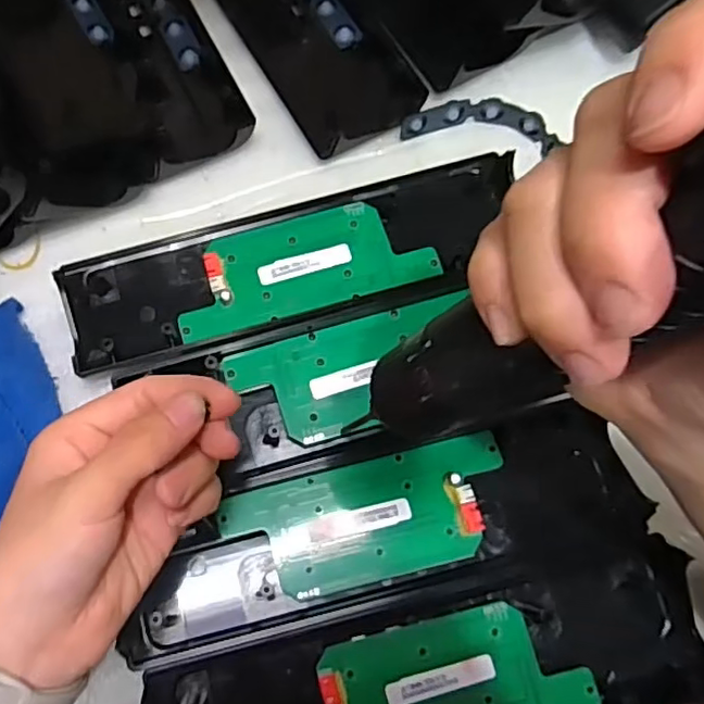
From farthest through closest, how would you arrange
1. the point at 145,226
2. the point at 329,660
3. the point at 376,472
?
the point at 145,226
the point at 376,472
the point at 329,660

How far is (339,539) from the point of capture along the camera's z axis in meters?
0.30

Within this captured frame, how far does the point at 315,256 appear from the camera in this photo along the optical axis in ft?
1.13

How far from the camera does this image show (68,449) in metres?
0.24

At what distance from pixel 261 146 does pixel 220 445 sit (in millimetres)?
202

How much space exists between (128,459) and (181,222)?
0.17m

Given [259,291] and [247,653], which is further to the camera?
[259,291]

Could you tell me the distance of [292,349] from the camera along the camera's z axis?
1.073 feet

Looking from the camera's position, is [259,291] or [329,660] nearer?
[329,660]

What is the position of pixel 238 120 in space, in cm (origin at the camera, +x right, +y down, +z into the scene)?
(-6.6, -12.6, 35.8)

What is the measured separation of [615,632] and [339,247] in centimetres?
22.6

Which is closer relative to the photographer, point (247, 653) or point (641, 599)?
point (247, 653)

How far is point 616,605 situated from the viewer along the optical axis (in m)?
0.31

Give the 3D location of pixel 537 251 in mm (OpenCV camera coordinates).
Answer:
(38, -21, 151)

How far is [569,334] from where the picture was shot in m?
0.15

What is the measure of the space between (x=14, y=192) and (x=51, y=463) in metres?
0.15

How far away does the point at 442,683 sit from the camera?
0.28 metres

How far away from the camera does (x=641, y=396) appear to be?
18.1 centimetres

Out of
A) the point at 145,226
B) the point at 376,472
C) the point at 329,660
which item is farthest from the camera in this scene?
the point at 145,226

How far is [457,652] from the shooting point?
0.29 meters

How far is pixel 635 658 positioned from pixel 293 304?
0.747 feet

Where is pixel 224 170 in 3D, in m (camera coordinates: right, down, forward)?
(-0.076, -0.102, 0.366)

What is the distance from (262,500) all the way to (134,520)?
2.64 inches
